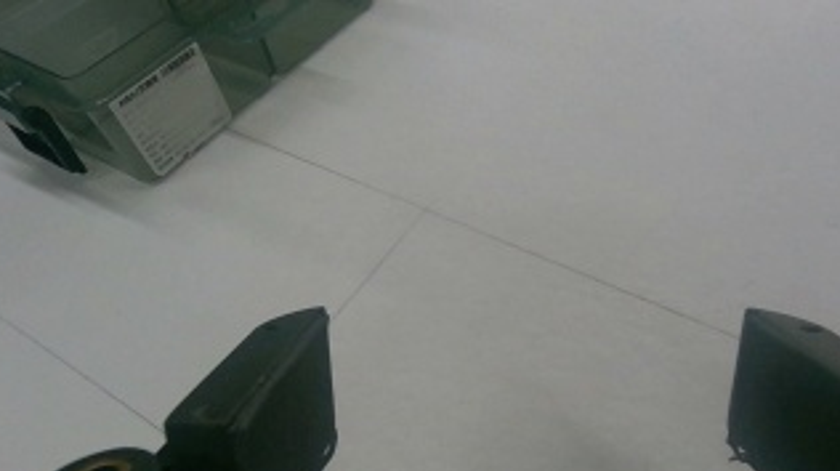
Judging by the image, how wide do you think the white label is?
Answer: 3.2 centimetres
